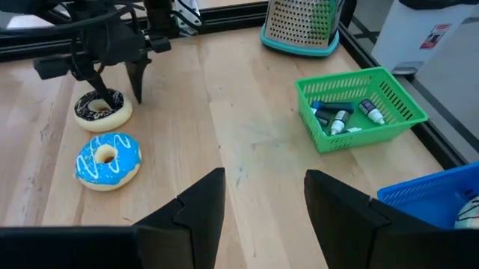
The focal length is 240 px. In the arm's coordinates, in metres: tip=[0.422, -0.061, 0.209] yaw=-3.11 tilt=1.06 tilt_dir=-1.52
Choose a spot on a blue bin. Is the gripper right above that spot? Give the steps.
Blue bin: at (431, 197)
Spot straight below the gripper: below the picture
Offset right in the picture ≈ 0.227 m
Offset up in the picture ≈ 0.080 m
Picture right, in the arm's axes = (cos(yaw), sin(yaw)) = (cos(-3.11), sin(-3.11)) = (-1.000, -0.032)
Picture up, in the arm's axes = (-sin(yaw), cos(yaw)) = (0.032, -1.000)
Move = offset right × picture right + offset up × picture up = 0.227 × (-1.000, -0.032) + 0.080 × (0.032, -1.000) = (-0.224, -0.087) m
Goal = tip + move = (0.422, -0.061) + (-0.224, -0.087) = (0.198, -0.148) m
Length of the move = √((-0.224)² + (-0.087)²) = 0.240 m
Lined up (within 0.02 m)? 0.240 ≥ 0.02, so no
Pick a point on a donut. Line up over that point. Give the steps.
Donut: at (108, 159)
Spot straight below the gripper: below the picture
Offset right in the picture ≈ -0.196 m
Offset up in the picture ≈ 0.128 m
Picture right, in the arm's axes = (cos(yaw), sin(yaw)) = (cos(-3.11), sin(-3.11)) = (-1.000, -0.032)
Picture up, in the arm's axes = (-sin(yaw), cos(yaw)) = (0.032, -1.000)
Move = offset right × picture right + offset up × picture up = -0.196 × (-1.000, -0.032) + 0.128 × (0.032, -1.000) = (0.200, -0.122) m
Goal = tip + move = (0.422, -0.061) + (0.200, -0.122) = (0.622, -0.183) m
Length of the move = √(0.200² + (-0.122)²) = 0.234 m
Lined up already (within 0.02 m)? 0.234 ≥ 0.02, so no
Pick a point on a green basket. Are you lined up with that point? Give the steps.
Green basket: at (370, 83)
Spot straight below the gripper: below the picture
Offset right in the picture ≈ 0.193 m
Offset up in the picture ≈ 0.259 m
Picture right, in the arm's axes = (cos(yaw), sin(yaw)) = (cos(-3.11), sin(-3.11)) = (-1.000, -0.032)
Picture up, in the arm's axes = (-sin(yaw), cos(yaw)) = (0.032, -1.000)
Move = offset right × picture right + offset up × picture up = 0.193 × (-1.000, -0.032) + 0.259 × (0.032, -1.000) = (-0.185, -0.265) m
Goal = tip + move = (0.422, -0.061) + (-0.185, -0.265) = (0.237, -0.326) m
Length of the move = √((-0.185)² + (-0.265)²) = 0.323 m
Lined up (within 0.02 m)? 0.323 ≥ 0.02, so no
